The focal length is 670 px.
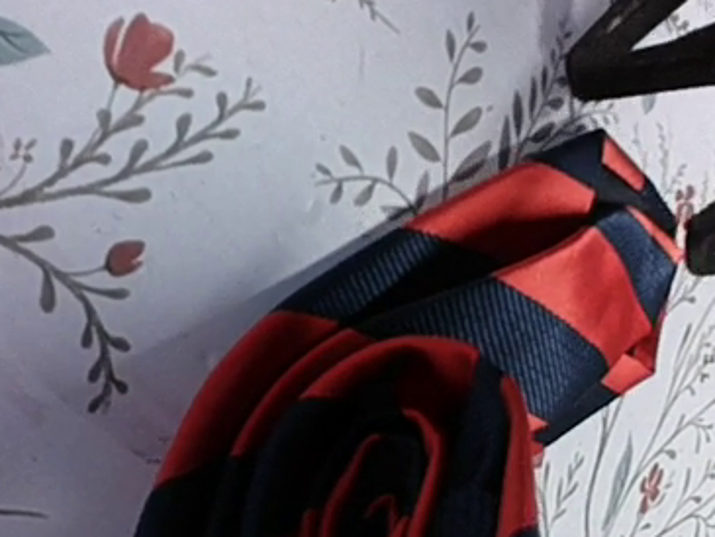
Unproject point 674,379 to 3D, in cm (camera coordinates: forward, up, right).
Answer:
(19.0, -3.3, 9.9)

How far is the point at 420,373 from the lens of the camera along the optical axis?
0.325 ft

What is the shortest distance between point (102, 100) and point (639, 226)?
121 mm

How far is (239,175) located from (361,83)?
1.13 inches

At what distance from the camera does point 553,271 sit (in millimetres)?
123

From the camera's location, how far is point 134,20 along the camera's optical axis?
3.60 inches

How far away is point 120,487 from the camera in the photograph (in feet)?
0.312

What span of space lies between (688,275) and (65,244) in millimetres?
175

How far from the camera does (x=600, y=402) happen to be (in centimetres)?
14.7

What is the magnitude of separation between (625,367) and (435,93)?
3.09 inches

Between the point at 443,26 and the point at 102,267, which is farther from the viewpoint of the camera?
the point at 443,26

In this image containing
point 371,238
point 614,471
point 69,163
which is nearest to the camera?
point 69,163

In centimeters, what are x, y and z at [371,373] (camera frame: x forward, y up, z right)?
(9.8, -1.5, 0.2)

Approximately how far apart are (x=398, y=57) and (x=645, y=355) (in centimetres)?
9.4

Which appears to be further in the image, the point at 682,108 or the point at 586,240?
the point at 682,108

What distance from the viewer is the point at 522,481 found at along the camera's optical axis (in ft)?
0.252

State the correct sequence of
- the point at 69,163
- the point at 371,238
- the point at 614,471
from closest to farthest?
the point at 69,163 < the point at 371,238 < the point at 614,471

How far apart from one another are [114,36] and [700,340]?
0.191 metres

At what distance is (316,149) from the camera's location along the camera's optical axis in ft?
0.366

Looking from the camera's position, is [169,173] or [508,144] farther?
[508,144]

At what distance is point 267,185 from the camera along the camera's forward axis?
107 mm

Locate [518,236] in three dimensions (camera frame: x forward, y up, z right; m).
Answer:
(0.131, 0.007, 0.032)

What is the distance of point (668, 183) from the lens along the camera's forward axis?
17.8 cm
